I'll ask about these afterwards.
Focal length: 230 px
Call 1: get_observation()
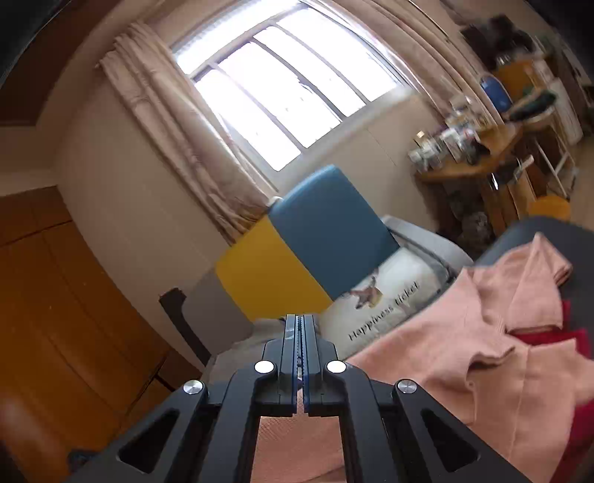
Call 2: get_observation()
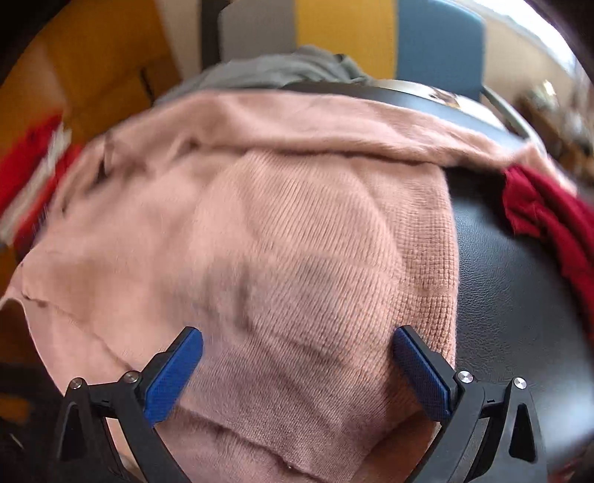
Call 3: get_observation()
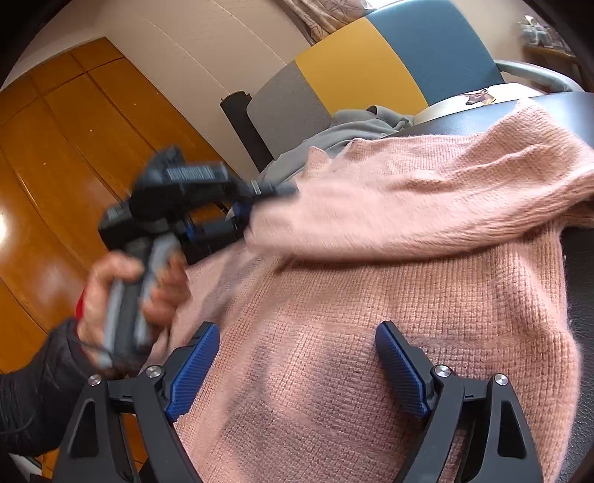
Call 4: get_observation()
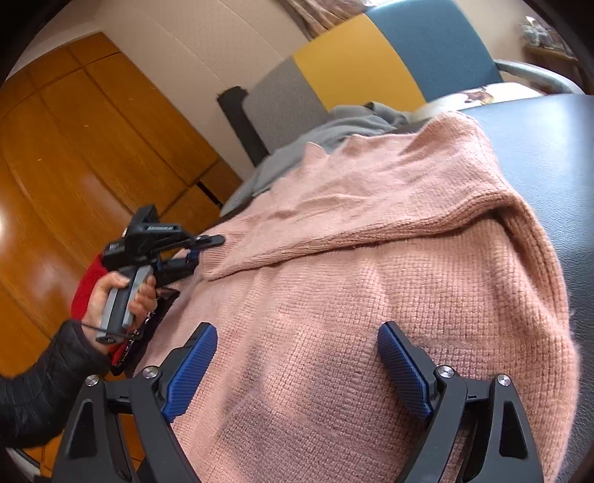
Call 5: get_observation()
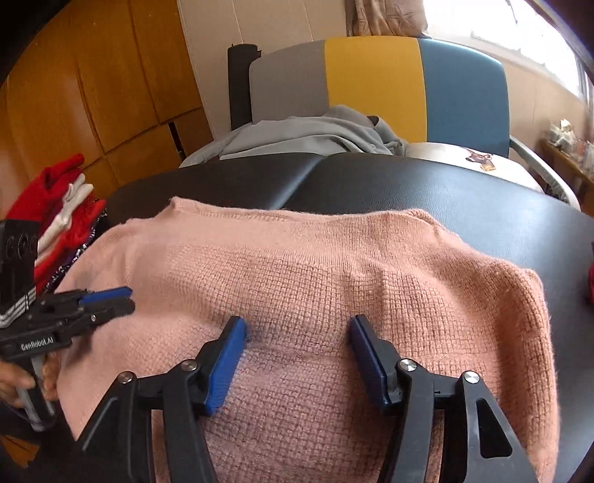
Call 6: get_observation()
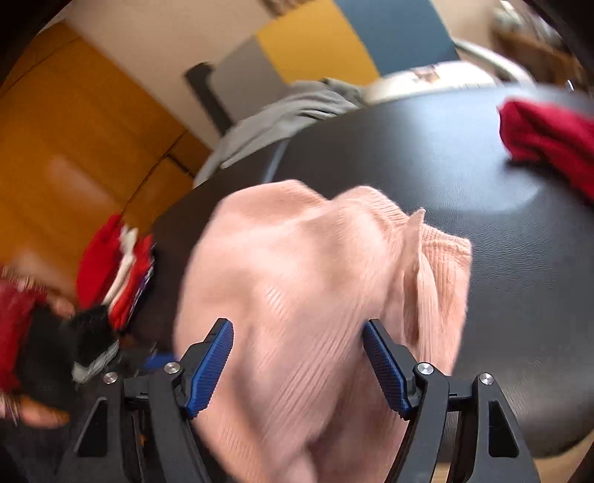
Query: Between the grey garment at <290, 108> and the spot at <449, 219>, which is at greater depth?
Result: the grey garment at <290, 108>
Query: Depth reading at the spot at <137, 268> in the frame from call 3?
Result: 14.9 cm
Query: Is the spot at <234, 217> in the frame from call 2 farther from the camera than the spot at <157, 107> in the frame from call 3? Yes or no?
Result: no
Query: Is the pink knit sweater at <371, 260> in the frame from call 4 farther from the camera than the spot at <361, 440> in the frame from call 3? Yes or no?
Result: yes
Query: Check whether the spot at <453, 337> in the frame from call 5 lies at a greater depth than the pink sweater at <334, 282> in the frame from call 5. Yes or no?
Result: no
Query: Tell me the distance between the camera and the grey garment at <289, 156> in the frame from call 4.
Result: 77.8 cm
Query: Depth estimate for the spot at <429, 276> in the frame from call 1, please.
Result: 58.7 cm
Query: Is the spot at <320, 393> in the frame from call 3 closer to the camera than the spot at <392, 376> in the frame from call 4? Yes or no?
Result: no
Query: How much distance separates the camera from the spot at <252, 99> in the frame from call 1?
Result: 106.5 cm
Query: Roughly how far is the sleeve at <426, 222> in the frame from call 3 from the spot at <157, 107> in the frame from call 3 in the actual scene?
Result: 180.8 cm
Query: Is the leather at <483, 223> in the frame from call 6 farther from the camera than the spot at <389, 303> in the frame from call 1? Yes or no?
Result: no
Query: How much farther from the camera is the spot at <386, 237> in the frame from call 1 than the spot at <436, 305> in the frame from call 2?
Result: 77.4 cm
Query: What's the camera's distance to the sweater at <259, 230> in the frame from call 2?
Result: 14.9 cm
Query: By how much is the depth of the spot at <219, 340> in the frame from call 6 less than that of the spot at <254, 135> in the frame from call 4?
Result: 96.8 cm
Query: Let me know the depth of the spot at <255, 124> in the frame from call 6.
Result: 82.6 cm
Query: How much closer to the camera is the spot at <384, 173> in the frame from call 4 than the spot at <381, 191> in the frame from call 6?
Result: 4.6 cm
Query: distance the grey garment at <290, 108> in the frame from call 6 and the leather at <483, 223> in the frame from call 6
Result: 79.5 cm
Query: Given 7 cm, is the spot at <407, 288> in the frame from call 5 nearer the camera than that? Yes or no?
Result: no
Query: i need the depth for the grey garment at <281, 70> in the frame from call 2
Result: 53.1 cm
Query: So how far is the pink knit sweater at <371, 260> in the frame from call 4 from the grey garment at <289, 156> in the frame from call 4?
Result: 74.1 cm
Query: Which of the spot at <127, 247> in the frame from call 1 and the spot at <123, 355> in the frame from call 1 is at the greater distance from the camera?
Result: the spot at <127, 247> in the frame from call 1
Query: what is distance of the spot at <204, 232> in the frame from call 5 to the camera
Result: 19.5 cm
